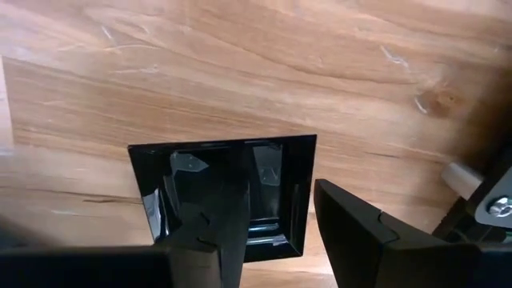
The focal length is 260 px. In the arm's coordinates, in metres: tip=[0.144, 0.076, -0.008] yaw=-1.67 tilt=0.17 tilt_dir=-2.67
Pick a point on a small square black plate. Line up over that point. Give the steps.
Small square black plate: pixel (182, 170)
Spot straight below the gripper: (282, 176)
Error right in the picture ≈ -0.043 m
Error up in the picture ≈ 0.008 m
Picture right, in the arm's axes = (cos(yaw), sin(yaw)) = (cos(-1.67), sin(-1.67)) = (-0.099, -0.995)
Picture up, in the arm's axes = (-sin(yaw), cos(yaw)) = (0.995, -0.099)
Move = error right · picture right + error up · picture up = -0.043 · (-0.099, -0.995) + 0.008 · (0.995, -0.099) = (0.012, 0.042) m
Goal = tip + move = (0.144, 0.076) + (0.012, 0.042) = (0.156, 0.118) m
Distance to move = √(0.012² + 0.042²) = 0.044 m
Lined up before moving (within 0.02 m)? 0.044 ≥ 0.02, so no
